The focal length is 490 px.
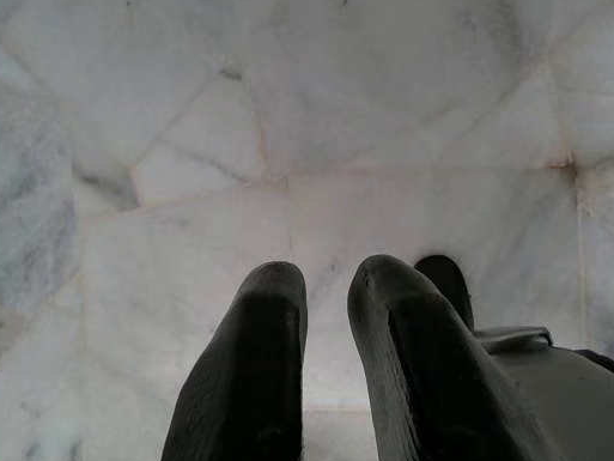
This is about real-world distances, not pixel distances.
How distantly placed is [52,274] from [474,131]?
25.62 inches

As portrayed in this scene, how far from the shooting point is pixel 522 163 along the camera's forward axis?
0.64 m

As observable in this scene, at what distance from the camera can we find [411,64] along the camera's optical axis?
66.2cm

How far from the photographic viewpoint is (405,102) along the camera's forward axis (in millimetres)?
663

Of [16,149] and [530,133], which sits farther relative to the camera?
[16,149]

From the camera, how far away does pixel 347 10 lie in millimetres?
675

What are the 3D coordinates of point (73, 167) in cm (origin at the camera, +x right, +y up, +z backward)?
(-35.6, 9.6, -73.7)

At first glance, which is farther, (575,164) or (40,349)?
(40,349)

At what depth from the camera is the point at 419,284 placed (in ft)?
0.27

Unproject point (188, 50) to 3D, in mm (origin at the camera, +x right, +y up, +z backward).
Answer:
(-172, 259, -709)

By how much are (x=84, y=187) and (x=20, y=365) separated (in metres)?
0.30

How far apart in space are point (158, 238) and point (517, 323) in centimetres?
50.9

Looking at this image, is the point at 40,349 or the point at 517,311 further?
the point at 40,349

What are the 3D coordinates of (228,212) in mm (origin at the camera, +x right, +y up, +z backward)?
(-113, 25, -698)

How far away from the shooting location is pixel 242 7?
0.70 m

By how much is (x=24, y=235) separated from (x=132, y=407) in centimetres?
31.6

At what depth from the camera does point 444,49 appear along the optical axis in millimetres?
656

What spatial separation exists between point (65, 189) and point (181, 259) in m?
0.22

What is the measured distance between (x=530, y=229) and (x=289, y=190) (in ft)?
1.06

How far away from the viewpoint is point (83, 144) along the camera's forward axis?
0.73 metres

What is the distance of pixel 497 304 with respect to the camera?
640 millimetres
